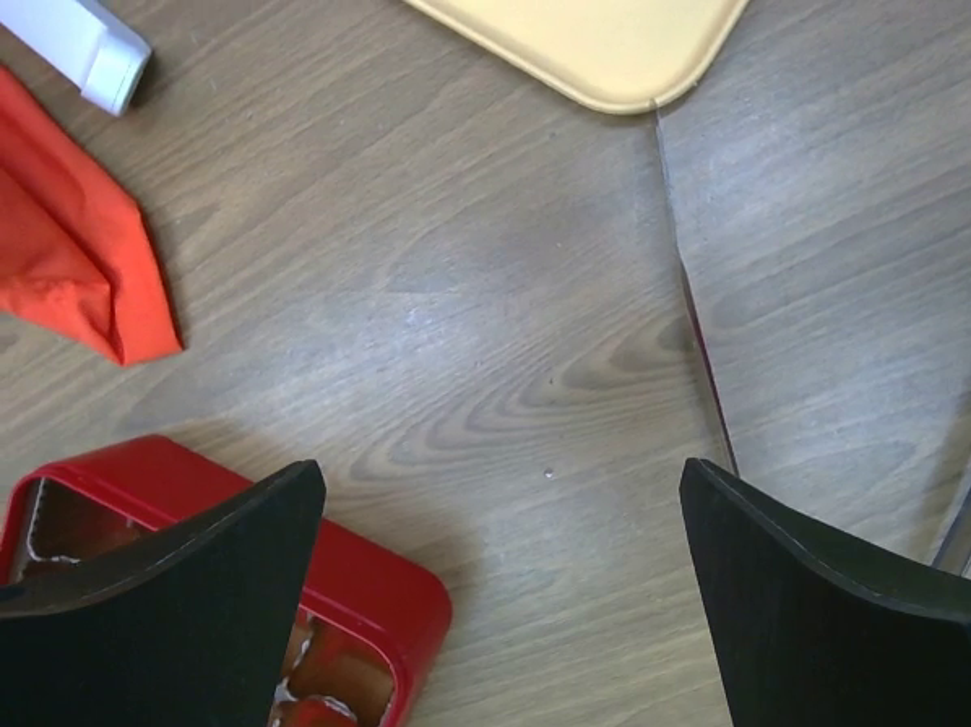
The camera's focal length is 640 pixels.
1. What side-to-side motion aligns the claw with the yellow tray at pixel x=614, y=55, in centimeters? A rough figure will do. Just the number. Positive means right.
4
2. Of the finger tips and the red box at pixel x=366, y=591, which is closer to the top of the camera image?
The finger tips.
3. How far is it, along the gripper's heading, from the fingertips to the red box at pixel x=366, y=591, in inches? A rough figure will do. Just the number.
1
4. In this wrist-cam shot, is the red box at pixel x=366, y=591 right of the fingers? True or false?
False.
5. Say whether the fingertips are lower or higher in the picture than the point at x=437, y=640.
Higher.
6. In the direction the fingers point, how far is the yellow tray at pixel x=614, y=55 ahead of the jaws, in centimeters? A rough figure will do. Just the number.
17
